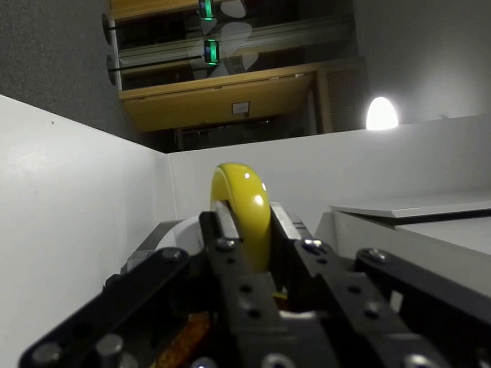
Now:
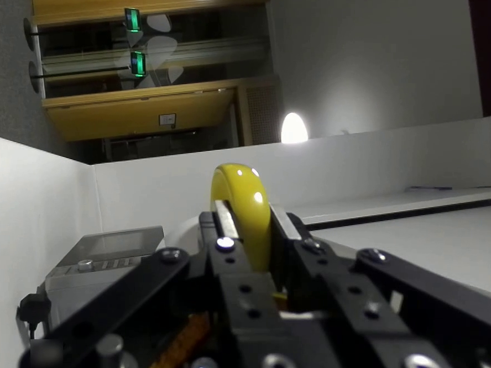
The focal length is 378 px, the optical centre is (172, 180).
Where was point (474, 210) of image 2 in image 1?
out of view
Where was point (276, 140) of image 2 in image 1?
[360, 126]
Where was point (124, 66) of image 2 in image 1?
[197, 55]
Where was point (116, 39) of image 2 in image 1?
[189, 28]
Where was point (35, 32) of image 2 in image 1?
[112, 27]
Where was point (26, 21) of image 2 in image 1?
[104, 16]
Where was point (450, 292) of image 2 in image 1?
on the gripper
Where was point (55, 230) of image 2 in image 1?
[135, 216]
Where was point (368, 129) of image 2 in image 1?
[472, 112]
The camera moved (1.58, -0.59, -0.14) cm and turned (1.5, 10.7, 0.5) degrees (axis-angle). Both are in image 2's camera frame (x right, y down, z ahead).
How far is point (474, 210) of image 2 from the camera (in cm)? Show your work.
Same point in image 1: out of view, so can't triangulate
Depth ≈ 117.5 cm
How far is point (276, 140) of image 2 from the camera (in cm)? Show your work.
Same point in image 1: (360, 126)
Lens distortion: small
With the camera's turn undone = (360, 126) rotated by (-1.5, -10.7, -0.5) degrees = (278, 138)
Shift in x = 278 − 276 = 2 px, too small to triangulate
Depth ≈ 419.1 cm
